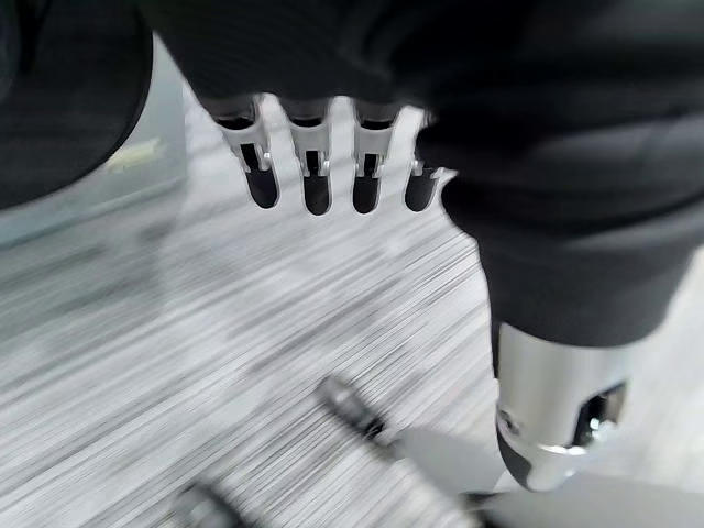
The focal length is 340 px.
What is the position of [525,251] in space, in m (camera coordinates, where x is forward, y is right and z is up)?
(0.117, 0.057, 0.011)

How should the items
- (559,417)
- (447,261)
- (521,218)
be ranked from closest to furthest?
1. (521,218)
2. (559,417)
3. (447,261)

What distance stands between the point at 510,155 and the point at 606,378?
12.7cm

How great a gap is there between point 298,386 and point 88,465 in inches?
11.82

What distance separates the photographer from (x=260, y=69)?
0.12 meters

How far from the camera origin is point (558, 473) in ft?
0.74

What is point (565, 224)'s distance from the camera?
10.4cm

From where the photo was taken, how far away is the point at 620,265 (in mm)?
108

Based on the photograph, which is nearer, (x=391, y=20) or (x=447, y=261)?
(x=391, y=20)

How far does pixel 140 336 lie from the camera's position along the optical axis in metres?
0.53

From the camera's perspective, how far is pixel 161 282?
551 mm

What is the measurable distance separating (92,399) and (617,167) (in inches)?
24.87

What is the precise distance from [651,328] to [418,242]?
0.58 m

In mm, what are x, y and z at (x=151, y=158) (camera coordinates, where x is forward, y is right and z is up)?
(463, -276, 165)

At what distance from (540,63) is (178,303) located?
1.905ft

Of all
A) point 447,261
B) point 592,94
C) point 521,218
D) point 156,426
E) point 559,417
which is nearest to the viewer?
point 592,94

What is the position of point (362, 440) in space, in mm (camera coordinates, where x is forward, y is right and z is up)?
(580, 8, -266)

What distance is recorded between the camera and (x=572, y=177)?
90 mm

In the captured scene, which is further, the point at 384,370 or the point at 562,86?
the point at 384,370

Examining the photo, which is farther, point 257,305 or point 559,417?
point 257,305

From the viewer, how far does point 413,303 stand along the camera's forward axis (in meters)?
0.67

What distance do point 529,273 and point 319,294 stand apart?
51.2cm

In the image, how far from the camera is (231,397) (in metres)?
0.54
